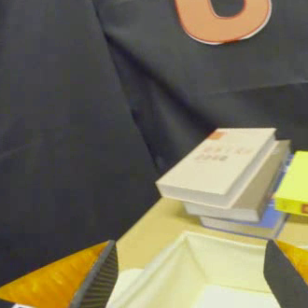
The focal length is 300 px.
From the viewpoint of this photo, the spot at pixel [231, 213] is 521 millimetres away.
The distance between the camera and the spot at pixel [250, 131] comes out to 688 millimetres.
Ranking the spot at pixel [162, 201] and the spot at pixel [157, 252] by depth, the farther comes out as the spot at pixel [162, 201].
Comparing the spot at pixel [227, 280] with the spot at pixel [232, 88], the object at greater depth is the spot at pixel [232, 88].
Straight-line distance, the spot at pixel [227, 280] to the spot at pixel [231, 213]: 173 millimetres.
